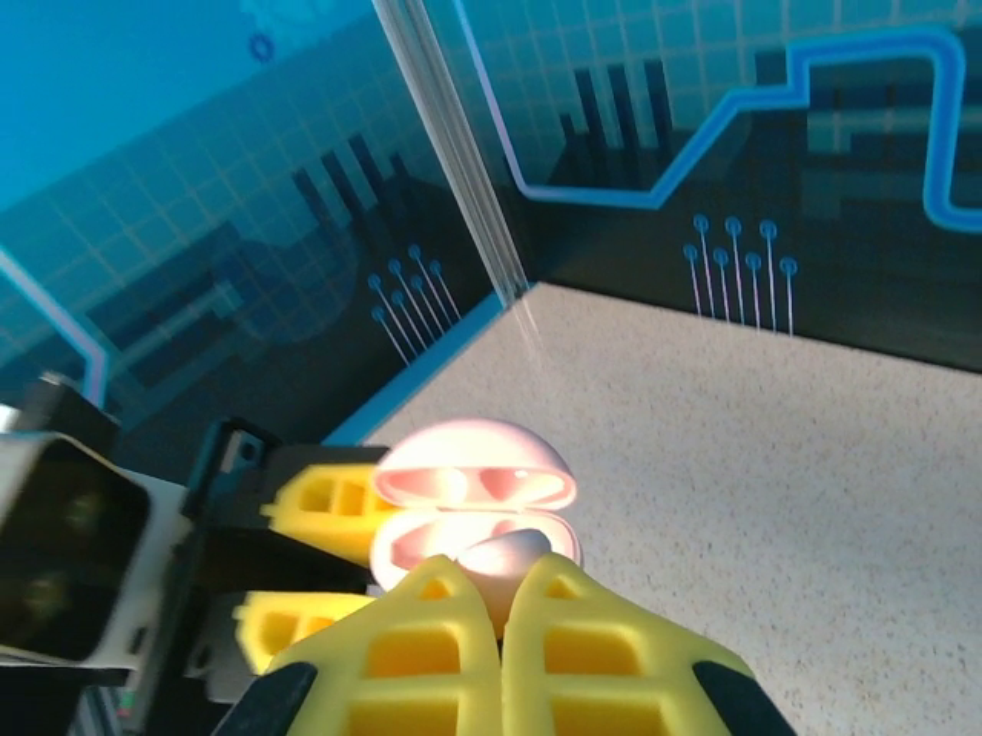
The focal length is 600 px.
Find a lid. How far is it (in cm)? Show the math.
Pixel: (462, 463)
Opposite edges: (379, 464), (565, 464)
Size in the image = 565 - 379 = 186 px
Actual size ~ 4.3 cm
Depth = focal length * actual size / size in the image = 600 * 4.3 / 186 = 13.9 cm
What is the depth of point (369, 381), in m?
0.841
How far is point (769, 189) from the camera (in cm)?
56.1
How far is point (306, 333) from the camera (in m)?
0.761
